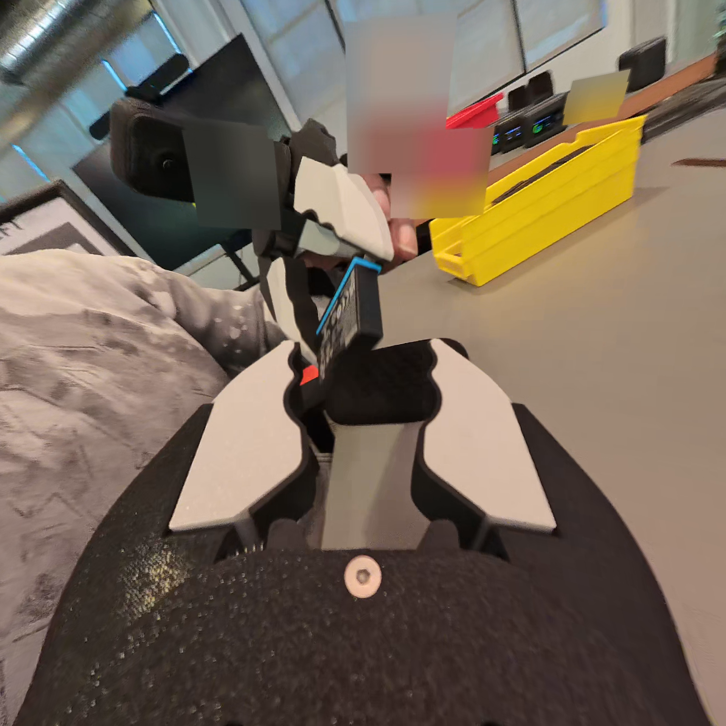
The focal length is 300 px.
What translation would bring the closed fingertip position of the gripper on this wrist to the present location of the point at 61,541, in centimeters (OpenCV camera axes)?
(-17.8, 11.4, 3.6)

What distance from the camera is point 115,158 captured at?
0.544 ft

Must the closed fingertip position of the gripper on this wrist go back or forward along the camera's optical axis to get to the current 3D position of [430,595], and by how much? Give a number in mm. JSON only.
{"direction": "back", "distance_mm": 97}

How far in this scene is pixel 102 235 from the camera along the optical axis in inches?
25.53

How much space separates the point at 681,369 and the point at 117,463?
0.43 metres

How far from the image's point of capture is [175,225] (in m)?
2.62

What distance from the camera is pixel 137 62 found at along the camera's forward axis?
2.91 meters

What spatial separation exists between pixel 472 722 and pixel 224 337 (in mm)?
437

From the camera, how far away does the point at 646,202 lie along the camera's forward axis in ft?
1.43

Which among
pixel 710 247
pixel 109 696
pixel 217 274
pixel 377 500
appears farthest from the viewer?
pixel 217 274

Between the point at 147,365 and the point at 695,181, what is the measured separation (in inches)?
28.18

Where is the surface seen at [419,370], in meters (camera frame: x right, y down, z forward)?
(0.066, 0.009, 0.356)

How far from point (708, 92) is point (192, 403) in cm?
433.0

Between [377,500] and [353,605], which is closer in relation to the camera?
[353,605]

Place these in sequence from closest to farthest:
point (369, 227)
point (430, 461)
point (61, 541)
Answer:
1. point (430, 461)
2. point (369, 227)
3. point (61, 541)

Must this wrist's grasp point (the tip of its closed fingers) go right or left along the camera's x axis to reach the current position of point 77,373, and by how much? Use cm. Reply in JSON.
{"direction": "left", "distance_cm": 21.6}

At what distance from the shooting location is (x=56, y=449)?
0.20 m

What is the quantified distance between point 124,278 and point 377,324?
35.4 cm

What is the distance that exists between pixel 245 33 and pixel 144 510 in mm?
4350

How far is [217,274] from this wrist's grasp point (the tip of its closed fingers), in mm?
4137

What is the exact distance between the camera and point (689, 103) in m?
2.51

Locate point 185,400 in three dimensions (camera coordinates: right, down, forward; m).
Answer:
(-0.170, 0.036, 0.291)

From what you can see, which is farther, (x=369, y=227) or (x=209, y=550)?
(x=369, y=227)

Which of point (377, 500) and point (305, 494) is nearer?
point (305, 494)

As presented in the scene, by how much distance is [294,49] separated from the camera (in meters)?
3.02

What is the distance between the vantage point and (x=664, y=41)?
20.58 inches

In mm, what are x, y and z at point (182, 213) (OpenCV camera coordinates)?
(-1521, -1263, 2566)
